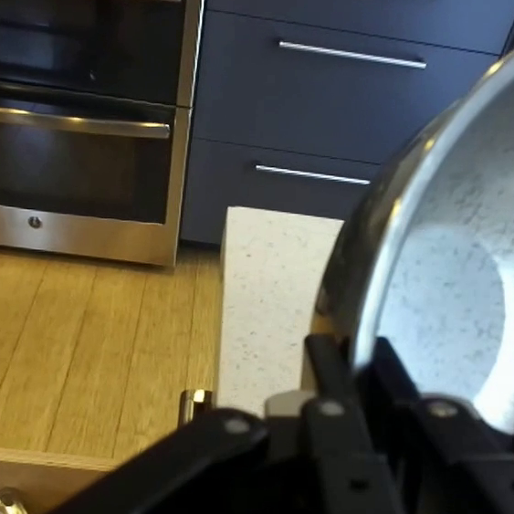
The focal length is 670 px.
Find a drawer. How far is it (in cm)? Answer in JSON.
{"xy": [307, 90], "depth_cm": 151.6}
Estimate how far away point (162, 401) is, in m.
1.51
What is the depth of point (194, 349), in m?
1.65
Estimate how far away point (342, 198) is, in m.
1.72
